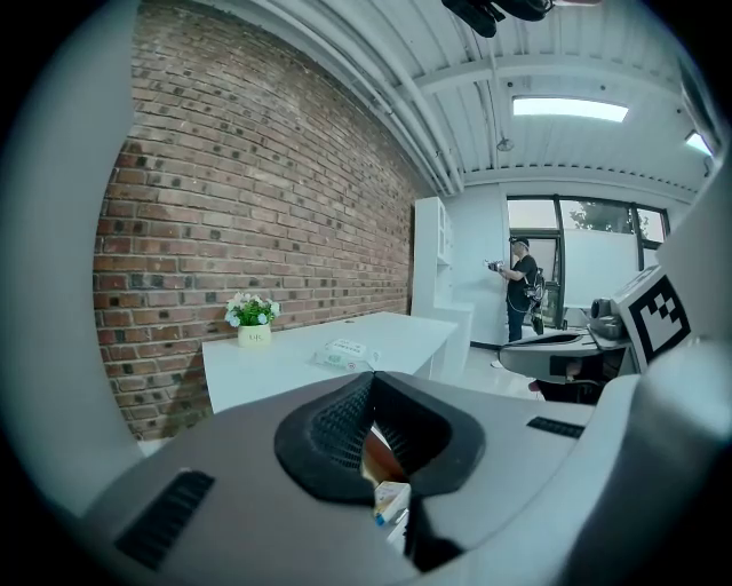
Q: Guess how far the wipes at pixel x=344, y=354 is from the lens. Report lengths in m. No need to be exact. Tell me briefly.
A: 0.5 meters from the camera.
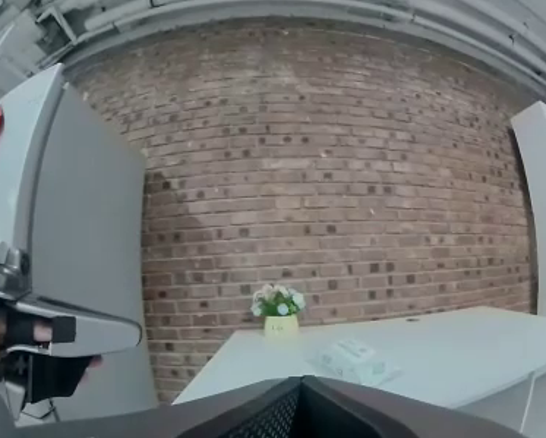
Q: Guess how far point x=438, y=312 is from the lens. Report lengths in m. No need to be exact. Tell me briefly.
A: 0.8 meters from the camera.
